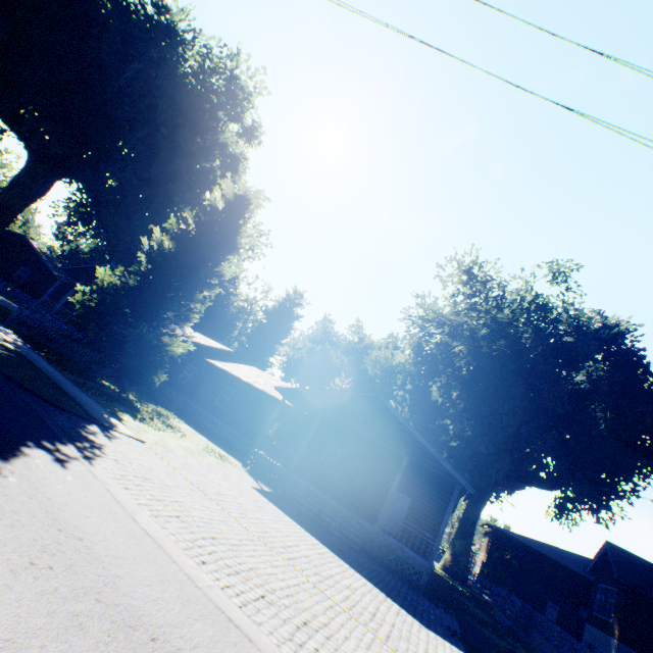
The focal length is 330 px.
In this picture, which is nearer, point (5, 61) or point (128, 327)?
point (128, 327)

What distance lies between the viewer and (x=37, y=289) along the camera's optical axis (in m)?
39.2

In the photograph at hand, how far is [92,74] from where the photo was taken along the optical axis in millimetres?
28719

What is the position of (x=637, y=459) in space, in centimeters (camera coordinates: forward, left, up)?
(2806, -2670, -1144)

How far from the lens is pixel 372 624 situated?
22.3ft

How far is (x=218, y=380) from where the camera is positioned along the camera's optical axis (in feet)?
89.4

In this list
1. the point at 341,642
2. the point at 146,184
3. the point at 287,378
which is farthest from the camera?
the point at 287,378

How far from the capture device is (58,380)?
10.8m

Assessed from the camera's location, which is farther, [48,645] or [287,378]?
[287,378]

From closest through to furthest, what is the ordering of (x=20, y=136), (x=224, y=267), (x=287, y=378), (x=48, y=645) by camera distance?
(x=48, y=645), (x=224, y=267), (x=20, y=136), (x=287, y=378)

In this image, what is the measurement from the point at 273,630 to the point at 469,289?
32089mm

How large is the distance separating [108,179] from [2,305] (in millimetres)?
17103

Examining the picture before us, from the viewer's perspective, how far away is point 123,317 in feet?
53.2

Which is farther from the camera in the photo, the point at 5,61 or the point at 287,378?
the point at 287,378

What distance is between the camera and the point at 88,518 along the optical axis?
4.35 metres

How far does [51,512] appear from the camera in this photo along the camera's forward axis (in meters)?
4.02

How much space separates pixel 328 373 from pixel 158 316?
2125 inches

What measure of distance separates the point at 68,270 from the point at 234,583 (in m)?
30.9

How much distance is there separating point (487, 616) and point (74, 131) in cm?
4658

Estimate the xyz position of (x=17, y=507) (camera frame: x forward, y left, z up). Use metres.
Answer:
(3.75, 3.54, -2.08)

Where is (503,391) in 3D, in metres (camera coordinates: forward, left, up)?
(30.44, -16.50, -6.04)

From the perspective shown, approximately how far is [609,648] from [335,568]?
25.3m

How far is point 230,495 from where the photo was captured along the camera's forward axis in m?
10.1
